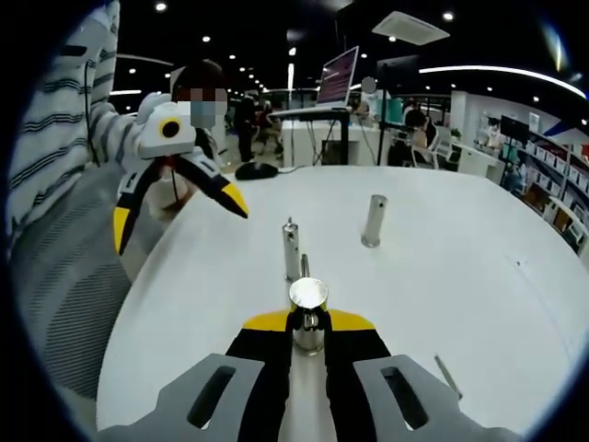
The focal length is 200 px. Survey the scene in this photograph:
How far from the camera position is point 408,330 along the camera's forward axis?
5.40 inches

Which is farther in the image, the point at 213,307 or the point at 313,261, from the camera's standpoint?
the point at 313,261

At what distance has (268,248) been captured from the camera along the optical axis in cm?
24.1

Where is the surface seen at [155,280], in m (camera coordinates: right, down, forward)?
(-0.183, 0.068, 0.183)

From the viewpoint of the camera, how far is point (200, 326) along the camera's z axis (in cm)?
14.3

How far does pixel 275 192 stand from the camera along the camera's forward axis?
1.274 feet

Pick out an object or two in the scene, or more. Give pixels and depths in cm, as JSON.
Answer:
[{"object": "gripped pin", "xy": [307, 304], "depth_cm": 9.1}]

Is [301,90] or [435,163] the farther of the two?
[301,90]

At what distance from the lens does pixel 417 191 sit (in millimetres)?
399

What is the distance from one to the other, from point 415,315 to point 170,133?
32.7 centimetres

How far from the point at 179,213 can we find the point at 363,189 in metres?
0.38

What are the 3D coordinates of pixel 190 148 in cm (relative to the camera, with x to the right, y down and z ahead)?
(-15.1, -10.2, 21.5)

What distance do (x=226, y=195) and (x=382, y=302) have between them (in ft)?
0.69

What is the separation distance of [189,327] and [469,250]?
1.234 feet

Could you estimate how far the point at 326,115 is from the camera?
23.47 inches

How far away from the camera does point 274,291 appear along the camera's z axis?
0.18 metres

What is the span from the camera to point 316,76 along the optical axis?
13.427 feet

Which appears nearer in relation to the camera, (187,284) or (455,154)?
(187,284)
